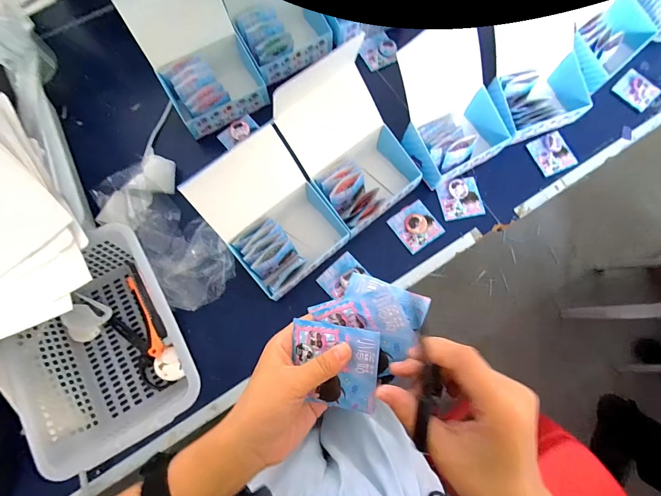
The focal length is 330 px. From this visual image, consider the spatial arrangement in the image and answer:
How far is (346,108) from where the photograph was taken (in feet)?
1.589

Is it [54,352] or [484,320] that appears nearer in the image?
[54,352]

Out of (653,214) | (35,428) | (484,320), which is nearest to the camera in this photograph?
(35,428)

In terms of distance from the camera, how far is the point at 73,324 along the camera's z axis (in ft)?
1.586

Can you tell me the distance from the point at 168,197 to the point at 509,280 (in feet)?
4.067

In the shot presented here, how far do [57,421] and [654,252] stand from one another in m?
1.950

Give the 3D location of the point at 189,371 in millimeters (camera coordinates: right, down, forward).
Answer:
(-172, 151, 405)

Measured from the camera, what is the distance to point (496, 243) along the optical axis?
1.296 meters

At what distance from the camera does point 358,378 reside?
254 millimetres

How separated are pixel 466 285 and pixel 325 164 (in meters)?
1.007

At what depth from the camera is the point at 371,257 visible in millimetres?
542

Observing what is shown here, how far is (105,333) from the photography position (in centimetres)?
48.4

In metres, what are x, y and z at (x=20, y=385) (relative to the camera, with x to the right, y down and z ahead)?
(-0.377, 0.167, 0.402)

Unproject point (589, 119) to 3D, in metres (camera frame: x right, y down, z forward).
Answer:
(0.470, -0.233, 0.600)

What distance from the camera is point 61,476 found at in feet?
1.218

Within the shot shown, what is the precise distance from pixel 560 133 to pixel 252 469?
700 mm

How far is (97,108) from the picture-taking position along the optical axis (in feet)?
1.952

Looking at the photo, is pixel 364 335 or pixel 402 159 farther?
pixel 402 159

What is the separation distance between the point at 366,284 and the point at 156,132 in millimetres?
501

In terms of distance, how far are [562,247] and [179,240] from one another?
1379mm

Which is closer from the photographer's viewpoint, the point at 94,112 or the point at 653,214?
the point at 94,112

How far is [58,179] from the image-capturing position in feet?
1.428

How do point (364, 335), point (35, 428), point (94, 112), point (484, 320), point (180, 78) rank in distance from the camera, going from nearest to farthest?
point (364, 335), point (35, 428), point (180, 78), point (94, 112), point (484, 320)
